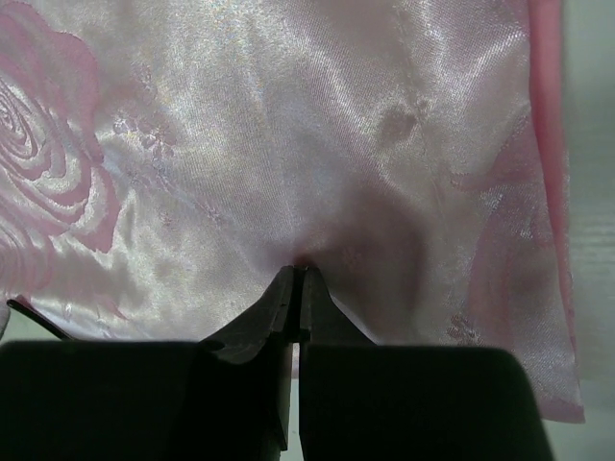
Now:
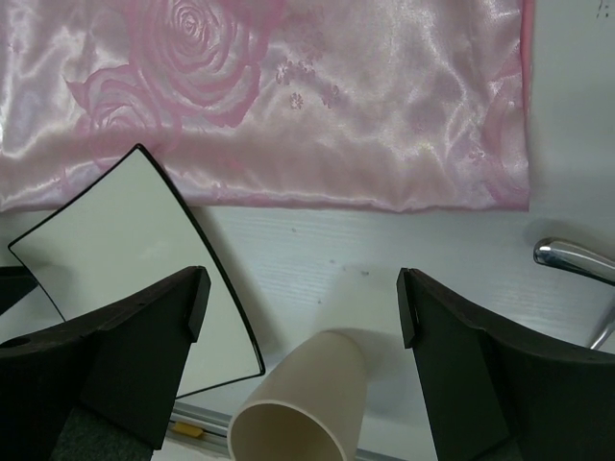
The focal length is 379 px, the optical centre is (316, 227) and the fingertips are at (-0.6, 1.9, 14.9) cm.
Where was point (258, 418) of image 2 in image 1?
out of view
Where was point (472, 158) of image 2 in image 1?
[455, 338]
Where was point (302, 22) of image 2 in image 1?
[127, 99]
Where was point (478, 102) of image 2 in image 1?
[452, 231]
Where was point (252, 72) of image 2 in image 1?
[101, 177]
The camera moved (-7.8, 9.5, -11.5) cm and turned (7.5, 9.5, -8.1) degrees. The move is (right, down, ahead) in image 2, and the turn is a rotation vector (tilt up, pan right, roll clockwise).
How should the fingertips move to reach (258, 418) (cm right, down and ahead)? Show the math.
Match in image 1: out of view, so can't triangulate
Depth by eye ≈ 23.8 cm
Right of the camera = (x - centre x) × depth / focal length = (258 - 316) × 23.8 / 379 = -3.6 cm
Down from the camera = (y - centre y) × depth / focal length = (418 - 227) × 23.8 / 379 = 12.0 cm
Offset = (right, down, depth) - fingertips = (-3.6, 12.0, 23.8) - (-0.6, 1.9, 14.9) = (-3.0, 10.1, 8.9) cm
Between the fingers? no
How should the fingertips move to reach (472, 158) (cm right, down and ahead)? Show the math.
Match in image 1: (455, 338)
Lens distortion: small
With the camera's turn undone = (455, 338) rotated by (-7.5, -9.5, 8.1) degrees = (372, 403)
Parallax in y = 403 - 158 = 245 px
Pixels from centre = 403 - 227 = 176 px
Depth = (focal length × move down - pixels from centre × move ahead) / parallax = (379 × 9.5 - 176 × (-11.5)) / 245 = (3600.5 - (-2024)) / 245 = 5624.5 / 245 = 23.0 cm
Right of the camera = (x - centre x) × depth / focal length = (472 - 316) × 23.0 / 379 = 9.5 cm
Down from the camera = (y - centre y) × depth / focal length = (158 - 227) × 23.0 / 379 = -4.2 cm
Offset = (right, down, depth) - fingertips = (9.5, -4.2, 23.0) - (-0.6, 1.9, 14.9) = (10.1, -6.1, 8.1) cm
Between the fingers? no
